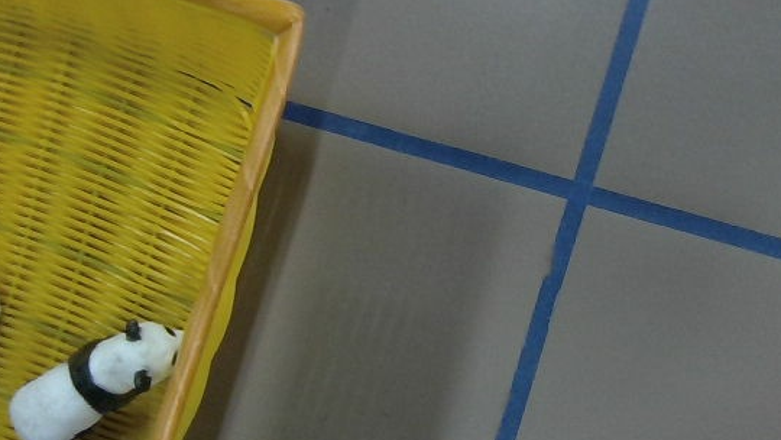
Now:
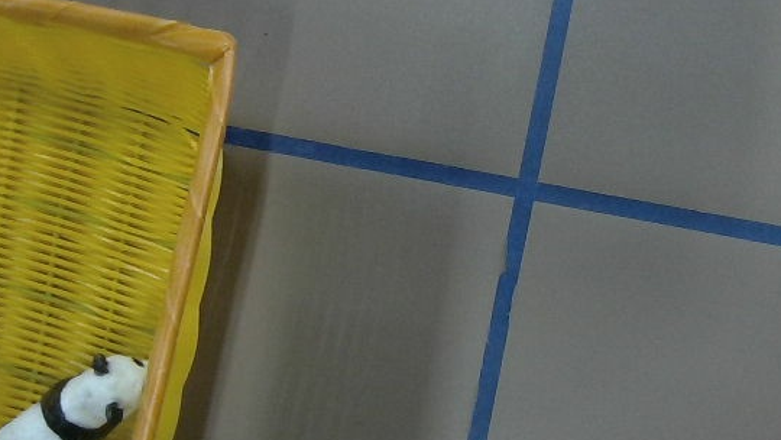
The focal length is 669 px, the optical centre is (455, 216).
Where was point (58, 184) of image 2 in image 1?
[102, 142]
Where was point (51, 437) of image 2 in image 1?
[75, 399]
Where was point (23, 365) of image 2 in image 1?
[50, 322]
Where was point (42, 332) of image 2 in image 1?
[72, 290]
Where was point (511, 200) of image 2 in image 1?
[563, 202]
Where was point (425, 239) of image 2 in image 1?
[471, 234]
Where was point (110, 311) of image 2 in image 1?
[144, 277]
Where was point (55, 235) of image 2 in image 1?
[94, 193]
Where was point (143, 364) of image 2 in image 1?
[176, 333]
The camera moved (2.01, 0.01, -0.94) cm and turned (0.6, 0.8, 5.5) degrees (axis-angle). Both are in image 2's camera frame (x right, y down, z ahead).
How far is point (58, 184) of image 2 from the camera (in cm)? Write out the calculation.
In image 1: (102, 142)
Lens distortion: small
Corrected for the turn = (102, 142) rotated by (-0.6, -0.8, -5.5) degrees = (85, 183)
Disparity in x = 85 - 58 = 27 px
Pixels from centre = 85 - 455 = -370 px
Depth = (focal length × move right - pixels from centre × move ahead) / disparity = (669 × 2.01 - (-370) × (-0.94)) / 27 = (1344.69 - 347.8) / 27 = 996.89 / 27 = 36.9 cm
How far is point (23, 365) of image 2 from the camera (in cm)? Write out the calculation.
In image 1: (50, 322)
Lens distortion: small
Corrected for the turn = (50, 322) rotated by (-0.6, -0.8, -5.5) degrees = (49, 369)
Disparity in x = 49 - 23 = 26 px
Pixels from centre = 49 - 455 = -406 px
Depth = (focal length × move right - pixels from centre × move ahead) / disparity = (669 × 2.01 - (-406) × (-0.94)) / 26 = (1344.69 - 381.64) / 26 = 963.05 / 26 = 37.0 cm
